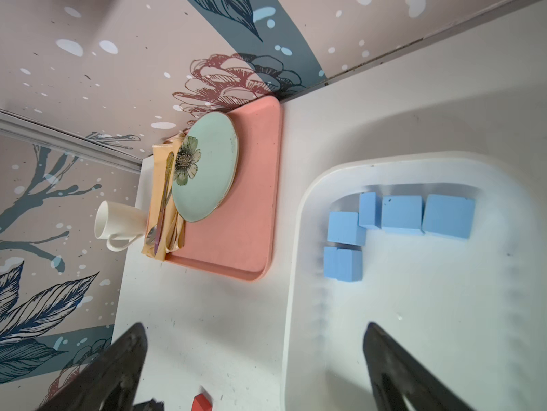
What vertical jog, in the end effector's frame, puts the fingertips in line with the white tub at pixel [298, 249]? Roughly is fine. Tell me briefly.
It's 2 inches down in the gripper's frame.
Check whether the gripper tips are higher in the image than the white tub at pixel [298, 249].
Nope.
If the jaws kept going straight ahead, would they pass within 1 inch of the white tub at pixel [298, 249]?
nope
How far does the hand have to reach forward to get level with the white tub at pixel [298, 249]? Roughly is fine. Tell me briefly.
Around 5 inches to go.
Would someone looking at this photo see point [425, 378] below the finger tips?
Yep.
